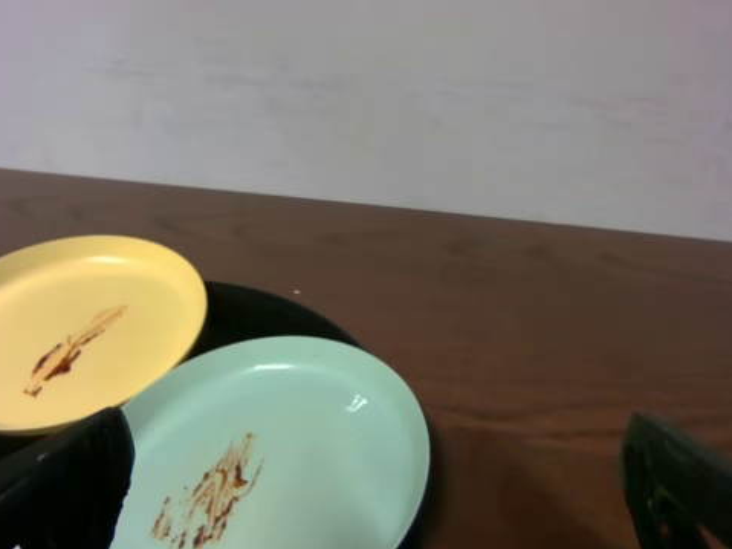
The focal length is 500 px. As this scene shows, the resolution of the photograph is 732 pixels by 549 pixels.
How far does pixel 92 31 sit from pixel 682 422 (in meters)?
0.681

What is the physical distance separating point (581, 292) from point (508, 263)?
76 mm

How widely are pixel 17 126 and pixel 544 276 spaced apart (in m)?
0.666

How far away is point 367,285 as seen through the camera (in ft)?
1.488

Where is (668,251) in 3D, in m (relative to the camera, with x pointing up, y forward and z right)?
(0.025, 0.537, 0.332)

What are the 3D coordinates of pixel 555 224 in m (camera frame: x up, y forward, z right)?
(0.060, 0.583, 0.224)

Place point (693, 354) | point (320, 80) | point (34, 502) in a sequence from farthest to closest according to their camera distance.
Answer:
point (320, 80)
point (693, 354)
point (34, 502)

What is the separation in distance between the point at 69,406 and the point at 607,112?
547mm

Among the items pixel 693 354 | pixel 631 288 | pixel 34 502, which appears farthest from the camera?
pixel 631 288

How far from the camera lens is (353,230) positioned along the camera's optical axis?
549 millimetres

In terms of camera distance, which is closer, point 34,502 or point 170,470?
point 34,502

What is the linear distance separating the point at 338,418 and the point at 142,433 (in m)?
0.111

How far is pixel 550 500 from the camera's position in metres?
0.271

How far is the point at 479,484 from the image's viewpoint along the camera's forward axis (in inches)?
10.97

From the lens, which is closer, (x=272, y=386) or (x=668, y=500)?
(x=668, y=500)

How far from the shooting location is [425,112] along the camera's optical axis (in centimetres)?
54.7

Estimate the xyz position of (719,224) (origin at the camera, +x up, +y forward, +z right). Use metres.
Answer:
(0.058, 0.560, 0.405)

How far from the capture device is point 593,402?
13.24 inches

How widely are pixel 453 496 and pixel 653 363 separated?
0.678 ft

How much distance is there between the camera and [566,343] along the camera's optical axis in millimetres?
392

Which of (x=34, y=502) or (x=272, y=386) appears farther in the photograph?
(x=272, y=386)

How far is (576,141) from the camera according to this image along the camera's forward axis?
1.763 feet

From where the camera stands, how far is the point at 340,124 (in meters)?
0.570
